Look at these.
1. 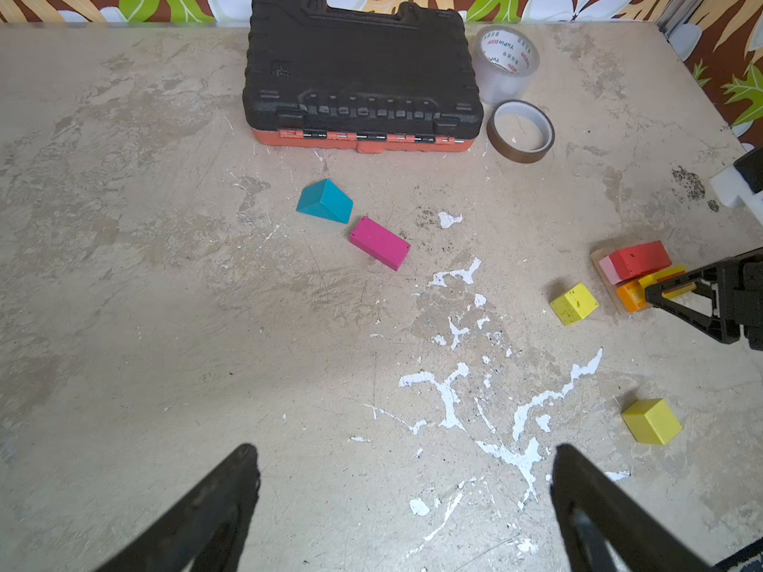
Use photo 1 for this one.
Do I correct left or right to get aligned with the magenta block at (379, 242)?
Left
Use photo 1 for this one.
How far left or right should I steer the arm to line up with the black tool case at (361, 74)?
Left 0.044 metres
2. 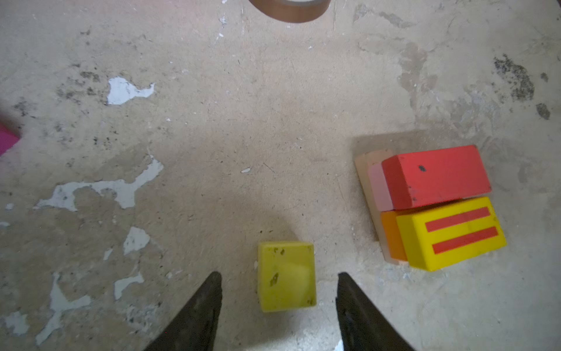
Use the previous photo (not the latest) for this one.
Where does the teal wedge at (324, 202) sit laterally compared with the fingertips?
Left 0.080 metres
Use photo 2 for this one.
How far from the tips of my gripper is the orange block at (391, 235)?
0.081 metres
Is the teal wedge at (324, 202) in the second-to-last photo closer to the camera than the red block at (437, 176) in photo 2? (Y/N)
N
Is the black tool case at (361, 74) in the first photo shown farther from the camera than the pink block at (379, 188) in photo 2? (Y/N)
Y
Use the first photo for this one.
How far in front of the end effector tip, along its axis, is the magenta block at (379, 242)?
0.260 metres
